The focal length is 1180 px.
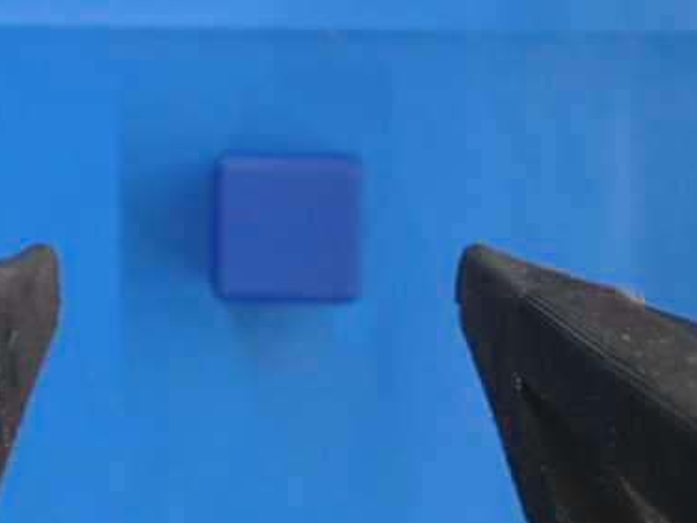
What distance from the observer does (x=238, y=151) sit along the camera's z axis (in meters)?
0.354

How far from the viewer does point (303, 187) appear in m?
0.317

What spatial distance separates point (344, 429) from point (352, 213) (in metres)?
0.079

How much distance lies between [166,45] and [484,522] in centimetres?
17.5

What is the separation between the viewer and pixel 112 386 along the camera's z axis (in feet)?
1.167

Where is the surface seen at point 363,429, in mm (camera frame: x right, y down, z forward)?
(4, 51, 365)

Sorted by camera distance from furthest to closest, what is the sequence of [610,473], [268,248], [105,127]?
[105,127] → [268,248] → [610,473]

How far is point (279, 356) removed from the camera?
0.360 meters

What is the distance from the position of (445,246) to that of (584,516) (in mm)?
232

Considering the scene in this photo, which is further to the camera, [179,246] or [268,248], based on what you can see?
[179,246]

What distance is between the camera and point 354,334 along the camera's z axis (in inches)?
14.25

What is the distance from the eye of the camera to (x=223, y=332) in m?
0.358

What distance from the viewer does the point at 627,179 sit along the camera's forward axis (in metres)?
0.366

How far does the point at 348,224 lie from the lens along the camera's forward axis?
319 millimetres

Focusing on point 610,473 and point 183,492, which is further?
point 183,492

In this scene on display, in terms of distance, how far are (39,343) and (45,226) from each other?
0.201 m

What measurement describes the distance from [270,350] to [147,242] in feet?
0.163

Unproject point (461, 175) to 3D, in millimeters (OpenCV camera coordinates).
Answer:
(34, -26, 361)

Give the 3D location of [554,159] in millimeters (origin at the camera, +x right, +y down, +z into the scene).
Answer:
(62, -31, 364)

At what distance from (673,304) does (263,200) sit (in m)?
0.137

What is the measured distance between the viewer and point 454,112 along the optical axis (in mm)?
359

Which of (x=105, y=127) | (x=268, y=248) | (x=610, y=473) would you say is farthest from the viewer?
(x=105, y=127)

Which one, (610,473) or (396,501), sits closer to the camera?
(610,473)
